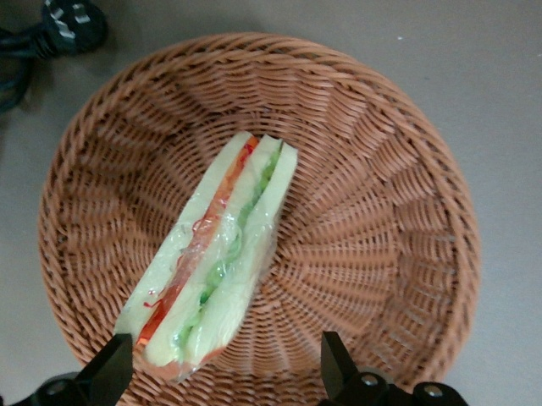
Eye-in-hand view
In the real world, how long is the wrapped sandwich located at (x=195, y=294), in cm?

Around 15.2 cm.

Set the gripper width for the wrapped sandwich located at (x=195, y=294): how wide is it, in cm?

Around 5.3 cm.

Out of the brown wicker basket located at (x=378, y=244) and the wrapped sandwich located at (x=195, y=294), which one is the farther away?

The brown wicker basket.

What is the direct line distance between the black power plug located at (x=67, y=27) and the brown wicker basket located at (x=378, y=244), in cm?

Around 26.5 cm.

